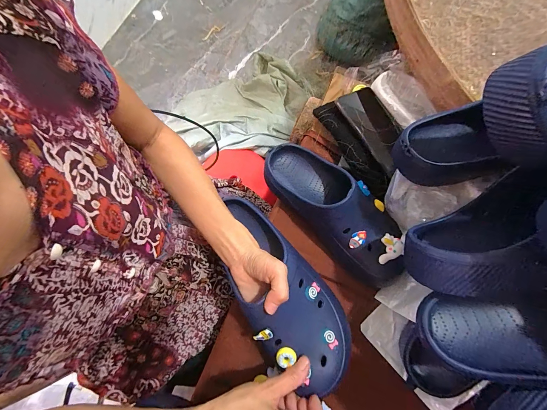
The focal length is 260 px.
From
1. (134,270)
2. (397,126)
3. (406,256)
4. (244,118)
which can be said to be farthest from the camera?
(244,118)

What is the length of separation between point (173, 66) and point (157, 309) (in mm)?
1430

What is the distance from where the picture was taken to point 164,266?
395mm

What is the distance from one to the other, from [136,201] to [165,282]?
179mm

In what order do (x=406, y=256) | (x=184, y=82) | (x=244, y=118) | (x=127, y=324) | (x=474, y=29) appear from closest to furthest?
1. (x=406, y=256)
2. (x=127, y=324)
3. (x=474, y=29)
4. (x=244, y=118)
5. (x=184, y=82)

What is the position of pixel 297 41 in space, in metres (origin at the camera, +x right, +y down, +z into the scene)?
(0.136, -0.941, 1.487)

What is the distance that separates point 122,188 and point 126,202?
1.6 centimetres

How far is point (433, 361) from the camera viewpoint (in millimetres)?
356

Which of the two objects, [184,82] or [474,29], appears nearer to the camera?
[474,29]

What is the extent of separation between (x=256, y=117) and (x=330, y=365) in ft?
2.831

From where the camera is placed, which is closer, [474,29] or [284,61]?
[474,29]

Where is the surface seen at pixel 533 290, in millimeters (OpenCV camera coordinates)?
(234, 77, 233)

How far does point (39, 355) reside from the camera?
0.738ft

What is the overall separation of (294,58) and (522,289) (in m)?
1.508

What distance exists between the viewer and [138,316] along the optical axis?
0.389 meters

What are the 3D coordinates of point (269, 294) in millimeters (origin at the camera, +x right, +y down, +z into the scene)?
(-5, 102, 294)

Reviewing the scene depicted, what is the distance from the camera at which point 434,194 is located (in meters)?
0.321

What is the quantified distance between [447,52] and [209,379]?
0.691 metres

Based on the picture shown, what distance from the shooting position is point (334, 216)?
13.81 inches

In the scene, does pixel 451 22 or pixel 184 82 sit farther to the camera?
pixel 184 82

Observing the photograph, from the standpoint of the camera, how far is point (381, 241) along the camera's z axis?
364 millimetres

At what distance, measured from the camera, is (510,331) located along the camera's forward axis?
262 millimetres

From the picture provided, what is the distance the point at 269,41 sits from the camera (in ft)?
4.856
